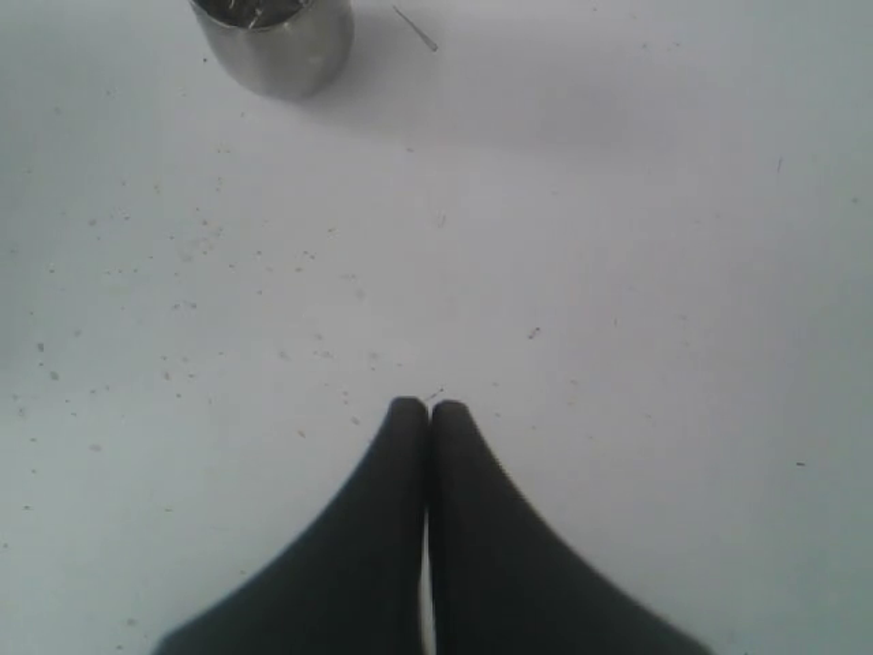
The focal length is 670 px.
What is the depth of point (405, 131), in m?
0.399
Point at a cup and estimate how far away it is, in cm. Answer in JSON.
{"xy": [272, 41], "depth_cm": 33.2}
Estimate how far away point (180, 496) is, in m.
0.357
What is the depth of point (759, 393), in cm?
35.2
